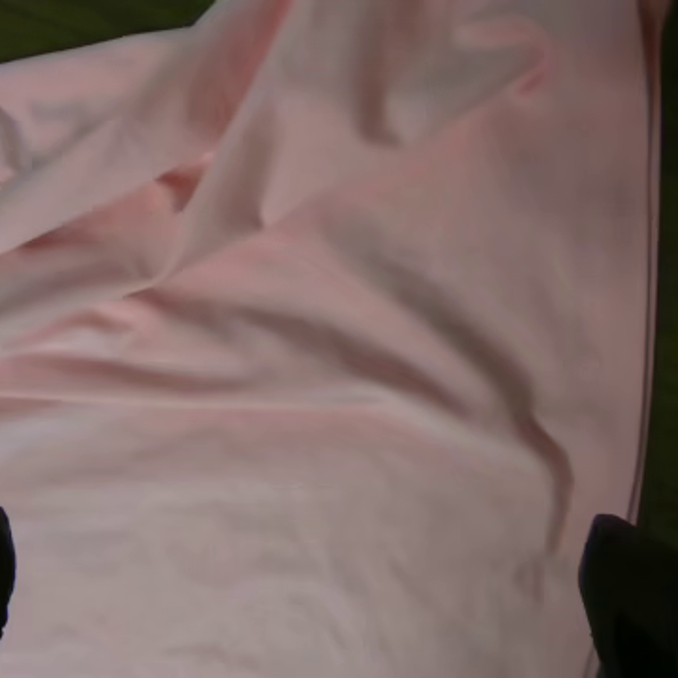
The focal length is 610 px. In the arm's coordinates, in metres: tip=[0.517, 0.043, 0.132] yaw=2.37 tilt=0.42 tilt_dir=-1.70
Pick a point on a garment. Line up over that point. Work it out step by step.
Garment: pixel (183, 290)
Spot straight below the gripper: (396, 395)
Gap right in the image ≈ -0.086 m
Gap up in the image ≈ 0.039 m
Image right, in the arm's axes = (cos(yaw), sin(yaw)) = (cos(2.37), sin(2.37)) = (-0.717, 0.697)
Image up, in the arm's axes = (-sin(yaw), cos(yaw)) = (-0.697, -0.717)
Move = gap right · image right + gap up · image up = -0.086 · (-0.717, 0.697) + 0.039 · (-0.697, -0.717) = (0.034, -0.088) m
New position = tip + move = (0.517, 0.043) + (0.034, -0.088) = (0.551, -0.045) m
Distance to move = √(0.034² + (-0.088)²) = 0.094 m
Lined up before moving (within 0.02 m)? 0.094 ≥ 0.02, so no
